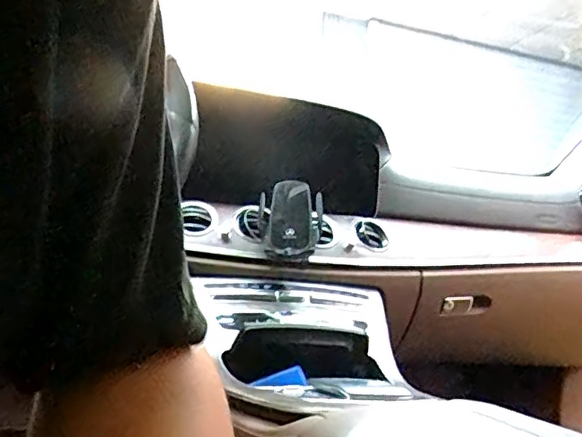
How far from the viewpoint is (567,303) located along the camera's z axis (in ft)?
3.700

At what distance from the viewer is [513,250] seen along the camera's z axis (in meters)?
0.988

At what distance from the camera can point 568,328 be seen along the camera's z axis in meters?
1.153

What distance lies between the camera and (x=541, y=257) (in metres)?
1.005

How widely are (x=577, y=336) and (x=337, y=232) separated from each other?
23.07 inches

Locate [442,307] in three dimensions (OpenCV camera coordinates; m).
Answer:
(0.253, 0.148, 0.966)

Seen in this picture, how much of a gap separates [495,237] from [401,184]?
18.9 centimetres

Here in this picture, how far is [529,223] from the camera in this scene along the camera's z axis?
1.086 metres

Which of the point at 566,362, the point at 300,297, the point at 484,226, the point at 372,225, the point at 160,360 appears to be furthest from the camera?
the point at 566,362

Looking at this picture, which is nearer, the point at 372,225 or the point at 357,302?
the point at 357,302

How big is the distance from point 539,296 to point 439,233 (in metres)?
0.271

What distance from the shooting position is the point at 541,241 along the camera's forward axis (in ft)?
3.376

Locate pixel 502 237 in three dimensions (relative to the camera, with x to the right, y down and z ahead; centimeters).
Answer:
(37.3, 3.3, 102.2)

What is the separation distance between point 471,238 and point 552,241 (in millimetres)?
152

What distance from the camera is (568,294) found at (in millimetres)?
1113

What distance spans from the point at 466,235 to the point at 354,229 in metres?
0.235

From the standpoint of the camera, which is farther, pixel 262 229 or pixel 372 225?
pixel 372 225

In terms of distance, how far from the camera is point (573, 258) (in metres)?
1.037

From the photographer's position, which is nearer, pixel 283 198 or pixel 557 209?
pixel 283 198

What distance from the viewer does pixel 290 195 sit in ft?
2.823

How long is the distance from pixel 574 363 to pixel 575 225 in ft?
0.983

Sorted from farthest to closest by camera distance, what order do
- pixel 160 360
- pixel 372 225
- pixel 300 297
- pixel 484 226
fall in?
pixel 484 226, pixel 372 225, pixel 300 297, pixel 160 360

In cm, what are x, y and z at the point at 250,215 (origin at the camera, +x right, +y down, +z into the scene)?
(-6.1, -0.5, 86.1)
